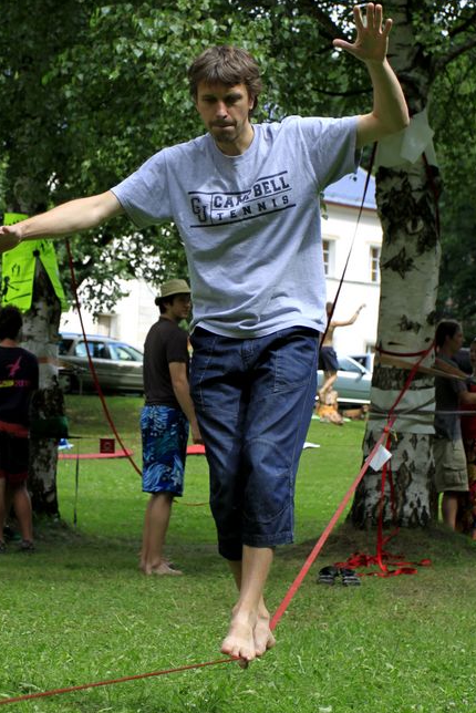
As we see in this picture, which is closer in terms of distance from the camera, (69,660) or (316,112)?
(69,660)

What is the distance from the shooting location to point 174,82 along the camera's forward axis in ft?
33.7

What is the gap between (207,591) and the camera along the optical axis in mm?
9302

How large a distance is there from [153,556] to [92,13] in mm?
4720

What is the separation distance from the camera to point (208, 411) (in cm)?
508

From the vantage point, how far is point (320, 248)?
16.9 feet

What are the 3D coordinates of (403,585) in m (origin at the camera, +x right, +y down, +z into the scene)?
(1.18, 1.63, 9.89)

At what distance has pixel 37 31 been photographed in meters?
12.1

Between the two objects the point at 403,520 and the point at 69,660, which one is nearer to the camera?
the point at 69,660

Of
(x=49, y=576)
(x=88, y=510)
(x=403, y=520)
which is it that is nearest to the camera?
(x=49, y=576)

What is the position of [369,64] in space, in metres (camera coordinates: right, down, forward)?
(0.46, -1.02, 4.76)

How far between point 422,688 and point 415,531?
6419 millimetres

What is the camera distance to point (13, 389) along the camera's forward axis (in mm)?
11386

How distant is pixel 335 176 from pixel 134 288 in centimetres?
4927

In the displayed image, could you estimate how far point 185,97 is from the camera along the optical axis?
10239 mm

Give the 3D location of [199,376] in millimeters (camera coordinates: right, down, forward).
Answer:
(-143, 76, 5124)

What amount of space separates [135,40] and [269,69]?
109 cm

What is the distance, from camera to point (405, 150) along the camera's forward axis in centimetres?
620

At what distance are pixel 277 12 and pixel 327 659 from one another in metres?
6.54

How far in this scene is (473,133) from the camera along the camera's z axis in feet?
56.2

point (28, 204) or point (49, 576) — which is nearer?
point (49, 576)

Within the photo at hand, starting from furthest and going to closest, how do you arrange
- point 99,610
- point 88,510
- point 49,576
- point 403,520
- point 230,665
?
point 88,510
point 403,520
point 49,576
point 99,610
point 230,665

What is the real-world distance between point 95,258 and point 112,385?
34.5 feet
